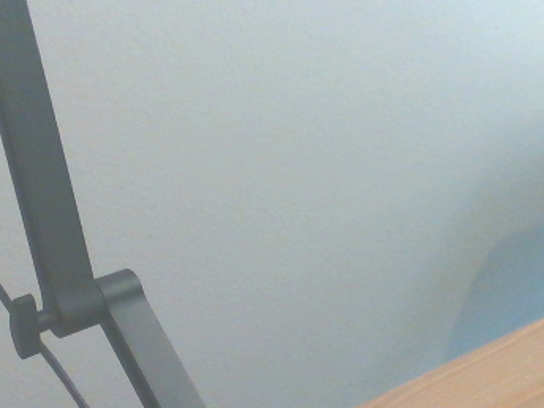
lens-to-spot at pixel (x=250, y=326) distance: 886 mm
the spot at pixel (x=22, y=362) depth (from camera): 756 mm
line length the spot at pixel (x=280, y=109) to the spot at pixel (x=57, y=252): 346 mm
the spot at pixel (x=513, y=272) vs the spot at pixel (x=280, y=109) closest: the spot at pixel (x=280, y=109)
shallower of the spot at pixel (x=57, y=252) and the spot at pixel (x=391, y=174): the spot at pixel (x=57, y=252)
